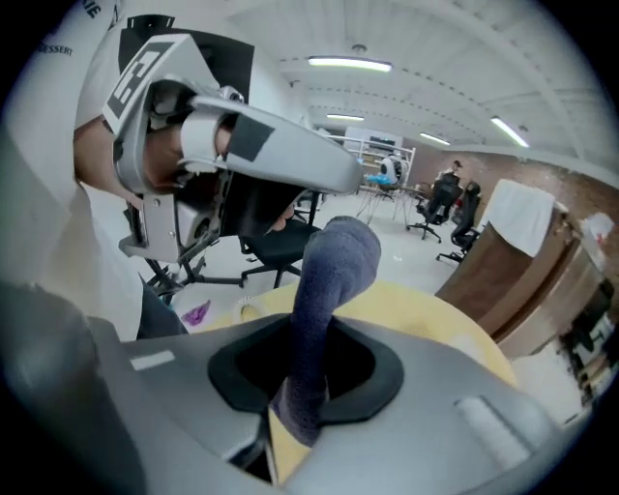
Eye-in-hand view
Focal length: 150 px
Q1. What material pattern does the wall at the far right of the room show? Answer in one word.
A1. Brick

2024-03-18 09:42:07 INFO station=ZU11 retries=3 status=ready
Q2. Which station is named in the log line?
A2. The station is ZU11.

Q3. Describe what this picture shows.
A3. A gripper holds a dark bluish-grey piece of fabric over a yellow surface, with another gripper device on a person's arm at the left and a bright room with office chairs behind.

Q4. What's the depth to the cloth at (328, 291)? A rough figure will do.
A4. approximately 8cm

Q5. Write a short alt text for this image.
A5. Fisheye view of a gripper holding dark fabric in a bright workshop-like room.

